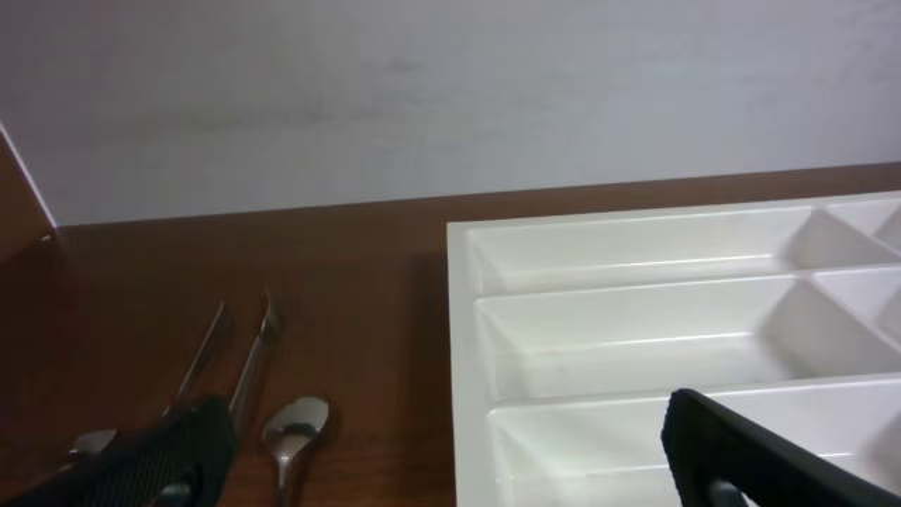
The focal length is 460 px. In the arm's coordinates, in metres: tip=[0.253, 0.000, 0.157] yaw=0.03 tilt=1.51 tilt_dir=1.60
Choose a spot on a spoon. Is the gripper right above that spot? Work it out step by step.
Spoon: at (296, 424)
Going straight down, the gripper lands: below the picture
Gap right in the picture ~ -0.116 m
Gap up in the picture ~ 0.143 m
Picture right, in the arm's axes = (cos(yaw), sin(yaw)) = (cos(0.03), sin(0.03)) = (1.000, 0.030)
Picture up, in the arm's axes = (-sin(yaw), cos(yaw)) = (-0.030, 1.000)
Move = gap right * picture right + gap up * picture up = -0.116 * (1.000, 0.030) + 0.143 * (-0.030, 1.000) = (-0.120, 0.140) m
Goal = tip + move = (0.253, 0.000) + (-0.120, 0.140) = (0.133, 0.140) m
Distance to move = sqrt((-0.120)**2 + 0.140**2) = 0.184 m
Lined up (within 0.02 m)? 0.184 >= 0.02, so no
